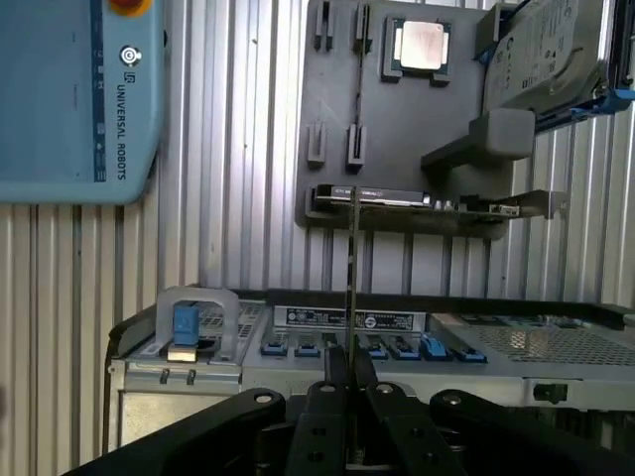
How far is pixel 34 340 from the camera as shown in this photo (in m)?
0.367

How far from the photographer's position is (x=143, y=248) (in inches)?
14.55

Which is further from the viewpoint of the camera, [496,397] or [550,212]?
[550,212]

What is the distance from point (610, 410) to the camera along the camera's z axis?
220 mm

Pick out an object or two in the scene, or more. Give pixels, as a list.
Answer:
- ram (353, 268)

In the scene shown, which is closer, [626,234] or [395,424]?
[395,424]

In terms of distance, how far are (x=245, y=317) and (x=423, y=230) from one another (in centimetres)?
18.5

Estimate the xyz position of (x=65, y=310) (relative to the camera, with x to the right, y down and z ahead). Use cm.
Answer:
(-23.8, 6.5, 36.7)

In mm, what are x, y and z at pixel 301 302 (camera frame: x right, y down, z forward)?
(-14, 56, 364)

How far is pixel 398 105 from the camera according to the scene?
0.365 metres

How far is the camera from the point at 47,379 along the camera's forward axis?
369mm

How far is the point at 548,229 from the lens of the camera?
389 mm

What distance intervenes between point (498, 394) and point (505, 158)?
0.455ft

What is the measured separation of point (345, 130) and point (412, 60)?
8.5 centimetres

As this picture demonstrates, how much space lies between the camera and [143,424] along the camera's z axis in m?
0.212

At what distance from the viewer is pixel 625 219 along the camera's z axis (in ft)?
1.288

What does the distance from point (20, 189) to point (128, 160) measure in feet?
0.313
